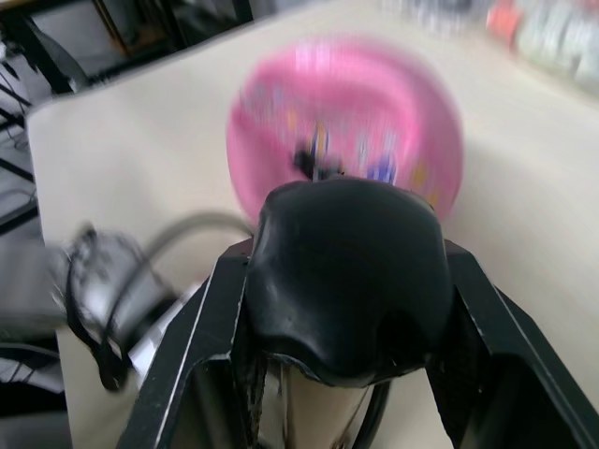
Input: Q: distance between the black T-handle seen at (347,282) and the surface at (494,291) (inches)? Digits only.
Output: 1.1
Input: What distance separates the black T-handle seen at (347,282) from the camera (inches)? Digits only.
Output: 2.3
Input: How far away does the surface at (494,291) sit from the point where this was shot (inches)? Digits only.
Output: 2.5
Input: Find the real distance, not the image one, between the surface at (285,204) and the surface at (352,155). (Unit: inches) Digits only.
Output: 7.5
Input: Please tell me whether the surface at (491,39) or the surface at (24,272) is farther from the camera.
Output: surface at (491,39)
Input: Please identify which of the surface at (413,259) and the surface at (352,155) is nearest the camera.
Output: surface at (413,259)
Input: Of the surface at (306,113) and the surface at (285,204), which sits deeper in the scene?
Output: surface at (306,113)
